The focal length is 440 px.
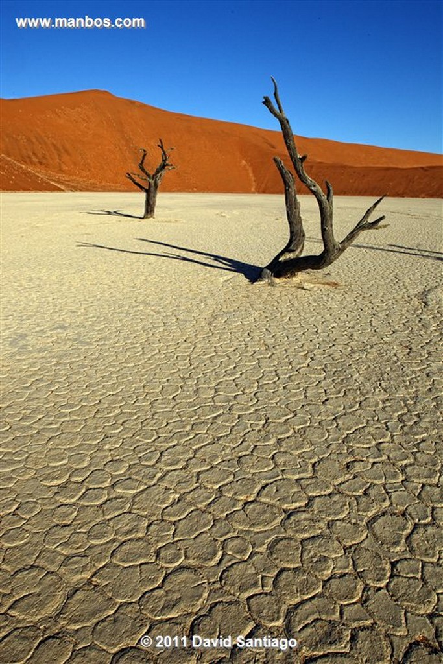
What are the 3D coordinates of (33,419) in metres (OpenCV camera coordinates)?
(-1.58, 0.74, 3.69)

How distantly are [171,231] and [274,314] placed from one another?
939 centimetres

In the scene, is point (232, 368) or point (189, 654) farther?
point (232, 368)

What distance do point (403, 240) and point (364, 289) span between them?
6.80 metres

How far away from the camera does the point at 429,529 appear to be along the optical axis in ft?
8.64

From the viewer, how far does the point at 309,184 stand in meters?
7.43

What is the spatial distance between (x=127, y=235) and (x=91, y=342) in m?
9.14

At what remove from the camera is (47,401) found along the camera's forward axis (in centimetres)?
399

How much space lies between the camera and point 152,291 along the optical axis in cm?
757

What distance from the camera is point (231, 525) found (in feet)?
8.63

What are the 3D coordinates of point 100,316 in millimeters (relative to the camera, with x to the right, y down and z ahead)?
(-1713, -216, 6242)

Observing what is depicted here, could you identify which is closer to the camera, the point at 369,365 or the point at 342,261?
the point at 369,365

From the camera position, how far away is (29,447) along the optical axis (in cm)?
333

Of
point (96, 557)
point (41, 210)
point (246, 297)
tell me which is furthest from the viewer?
point (41, 210)

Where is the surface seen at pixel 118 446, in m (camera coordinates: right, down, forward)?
(-0.79, 0.87, 3.36)

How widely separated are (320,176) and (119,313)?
48.5 m

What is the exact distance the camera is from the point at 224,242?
503 inches

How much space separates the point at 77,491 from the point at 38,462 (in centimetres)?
48

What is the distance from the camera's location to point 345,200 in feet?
108

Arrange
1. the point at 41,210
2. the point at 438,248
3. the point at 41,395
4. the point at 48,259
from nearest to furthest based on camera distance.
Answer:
1. the point at 41,395
2. the point at 48,259
3. the point at 438,248
4. the point at 41,210

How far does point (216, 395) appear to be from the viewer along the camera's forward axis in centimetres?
412

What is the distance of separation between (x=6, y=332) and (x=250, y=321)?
3178mm

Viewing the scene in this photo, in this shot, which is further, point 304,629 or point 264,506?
point 264,506
